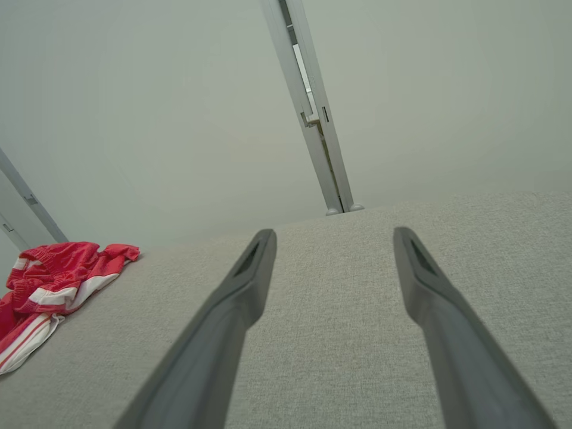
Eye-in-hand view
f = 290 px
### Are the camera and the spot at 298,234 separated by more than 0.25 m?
yes

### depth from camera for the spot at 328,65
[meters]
0.64 m

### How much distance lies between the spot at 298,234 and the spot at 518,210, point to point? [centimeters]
30 cm

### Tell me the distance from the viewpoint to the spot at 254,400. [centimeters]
24 cm

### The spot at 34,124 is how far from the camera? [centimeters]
94 cm

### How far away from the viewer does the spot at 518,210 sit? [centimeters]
33 cm

